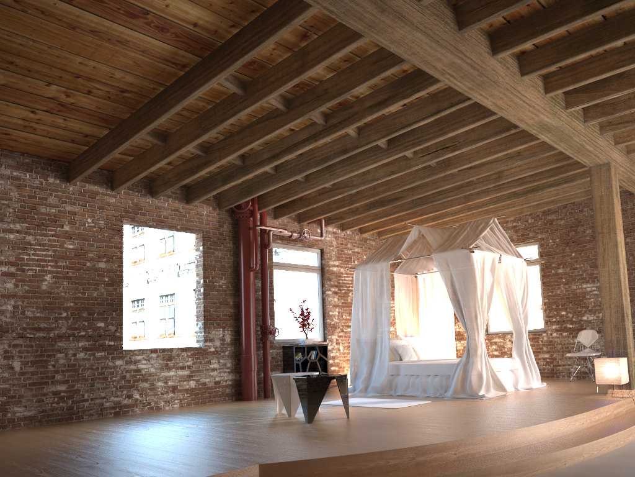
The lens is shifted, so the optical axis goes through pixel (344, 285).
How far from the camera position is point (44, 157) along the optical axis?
7.02 m

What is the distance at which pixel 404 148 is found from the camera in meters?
7.14

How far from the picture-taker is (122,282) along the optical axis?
763 cm

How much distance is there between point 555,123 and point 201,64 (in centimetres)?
379

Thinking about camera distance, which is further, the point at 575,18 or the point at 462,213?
the point at 462,213

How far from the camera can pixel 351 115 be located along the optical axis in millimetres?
6205

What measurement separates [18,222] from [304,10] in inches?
185

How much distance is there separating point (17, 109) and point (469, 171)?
603cm

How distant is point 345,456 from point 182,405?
4.72 m

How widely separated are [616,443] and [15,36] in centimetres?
657

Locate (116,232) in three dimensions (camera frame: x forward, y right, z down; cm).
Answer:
(763, -319, -74)

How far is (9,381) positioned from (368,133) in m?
5.23

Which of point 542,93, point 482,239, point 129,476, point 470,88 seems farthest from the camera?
point 482,239

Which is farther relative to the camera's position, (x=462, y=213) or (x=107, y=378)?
(x=462, y=213)

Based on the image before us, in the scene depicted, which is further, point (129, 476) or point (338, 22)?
point (338, 22)

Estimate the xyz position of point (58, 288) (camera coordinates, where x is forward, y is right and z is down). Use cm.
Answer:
(700, -366, 3)

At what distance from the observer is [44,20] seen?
14.5 ft

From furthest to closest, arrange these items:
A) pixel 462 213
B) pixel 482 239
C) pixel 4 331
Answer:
pixel 462 213 → pixel 482 239 → pixel 4 331

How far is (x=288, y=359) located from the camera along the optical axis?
31.2 ft

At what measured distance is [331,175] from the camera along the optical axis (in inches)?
317

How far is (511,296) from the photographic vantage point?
8623mm

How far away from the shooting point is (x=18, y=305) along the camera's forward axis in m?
6.65

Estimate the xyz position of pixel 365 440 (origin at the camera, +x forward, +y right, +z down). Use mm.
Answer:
(4666, 183, 1318)
